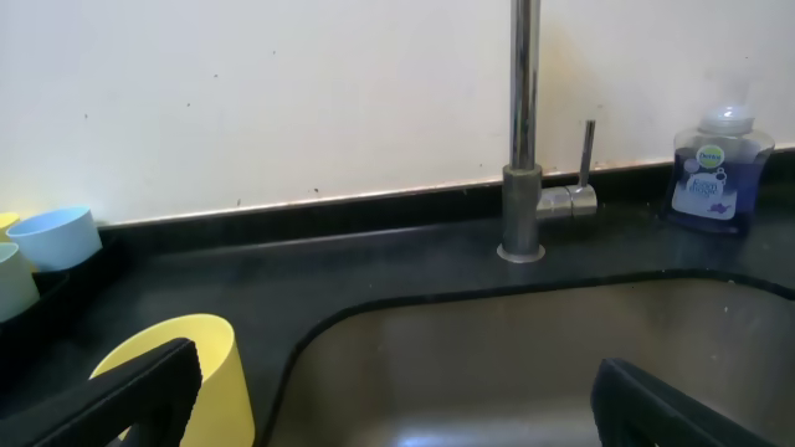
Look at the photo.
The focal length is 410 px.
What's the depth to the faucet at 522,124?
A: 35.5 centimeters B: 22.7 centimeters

A

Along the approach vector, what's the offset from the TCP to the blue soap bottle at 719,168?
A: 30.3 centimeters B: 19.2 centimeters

A

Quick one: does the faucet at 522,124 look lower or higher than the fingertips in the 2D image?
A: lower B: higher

B

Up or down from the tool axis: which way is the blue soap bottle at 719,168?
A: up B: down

B

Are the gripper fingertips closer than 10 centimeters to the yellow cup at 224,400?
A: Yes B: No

B

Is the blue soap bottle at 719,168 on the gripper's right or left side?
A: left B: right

B

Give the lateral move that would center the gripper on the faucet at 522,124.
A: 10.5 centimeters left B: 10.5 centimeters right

B

